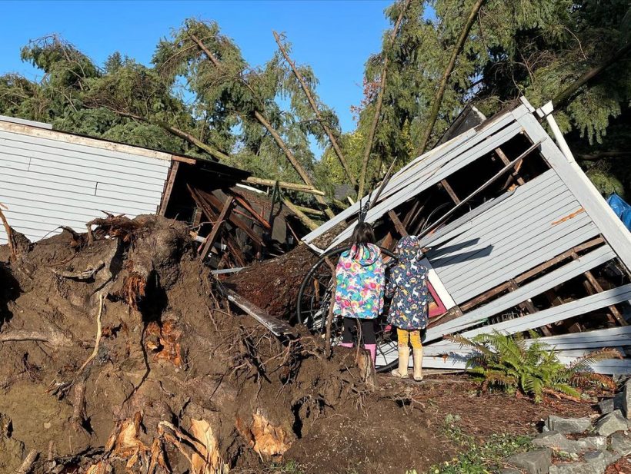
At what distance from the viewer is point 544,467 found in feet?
14.2

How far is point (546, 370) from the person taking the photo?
6.00 m

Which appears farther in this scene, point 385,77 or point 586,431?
point 385,77

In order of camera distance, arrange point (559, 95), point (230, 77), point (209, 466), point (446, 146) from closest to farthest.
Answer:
1. point (209, 466)
2. point (446, 146)
3. point (559, 95)
4. point (230, 77)

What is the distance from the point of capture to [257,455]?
4.52 meters

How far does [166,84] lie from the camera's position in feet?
45.9

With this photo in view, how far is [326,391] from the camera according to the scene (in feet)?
16.2

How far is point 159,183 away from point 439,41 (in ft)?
20.0

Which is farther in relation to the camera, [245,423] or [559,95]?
[559,95]

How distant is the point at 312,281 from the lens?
757 cm

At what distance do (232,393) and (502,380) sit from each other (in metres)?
3.00

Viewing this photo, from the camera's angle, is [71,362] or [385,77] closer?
[71,362]

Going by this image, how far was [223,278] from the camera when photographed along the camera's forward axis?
7586 mm

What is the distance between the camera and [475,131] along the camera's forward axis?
762 cm

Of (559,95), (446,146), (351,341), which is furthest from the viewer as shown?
(559,95)

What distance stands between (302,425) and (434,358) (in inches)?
115

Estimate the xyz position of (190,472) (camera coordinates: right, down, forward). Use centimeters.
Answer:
(-92, 173, 430)

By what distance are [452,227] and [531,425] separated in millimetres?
2695

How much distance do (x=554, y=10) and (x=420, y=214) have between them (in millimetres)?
6718

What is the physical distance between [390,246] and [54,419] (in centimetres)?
501

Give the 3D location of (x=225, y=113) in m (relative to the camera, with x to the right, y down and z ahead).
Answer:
(-2.07, -2.87, 13.57)

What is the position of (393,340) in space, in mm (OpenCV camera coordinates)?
(1019, 1355, 7652)

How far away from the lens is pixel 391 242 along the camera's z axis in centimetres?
827
